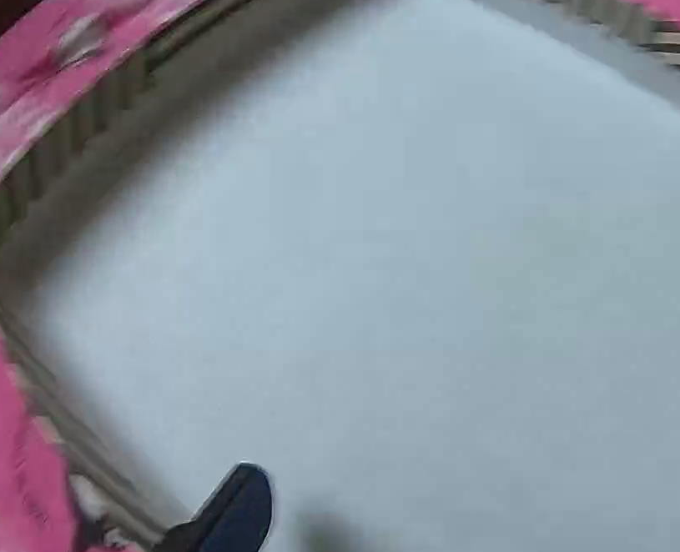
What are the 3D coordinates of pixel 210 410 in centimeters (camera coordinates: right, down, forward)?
(-4.1, 3.9, 15.0)

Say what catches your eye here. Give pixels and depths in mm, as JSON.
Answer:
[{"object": "striped box", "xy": [471, 280], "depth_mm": 158}]

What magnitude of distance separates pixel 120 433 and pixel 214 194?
0.092 meters

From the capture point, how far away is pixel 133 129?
20.5 centimetres

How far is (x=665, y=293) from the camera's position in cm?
14.4

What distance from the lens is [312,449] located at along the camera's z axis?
5.50 inches

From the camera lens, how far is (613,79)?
190 mm

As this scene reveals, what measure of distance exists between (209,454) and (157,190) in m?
0.108

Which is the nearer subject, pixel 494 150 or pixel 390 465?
pixel 390 465

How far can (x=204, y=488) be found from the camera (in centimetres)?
13.9

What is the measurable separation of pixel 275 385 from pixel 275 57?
0.502 ft

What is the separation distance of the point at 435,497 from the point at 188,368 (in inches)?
3.35

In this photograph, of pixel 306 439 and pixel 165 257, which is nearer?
pixel 306 439

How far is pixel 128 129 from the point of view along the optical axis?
20.4 centimetres

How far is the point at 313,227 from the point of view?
17.7 cm

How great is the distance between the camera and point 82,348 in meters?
0.169

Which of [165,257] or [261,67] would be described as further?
[261,67]

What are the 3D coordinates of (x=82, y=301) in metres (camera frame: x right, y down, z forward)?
(-0.100, 0.007, 0.179)
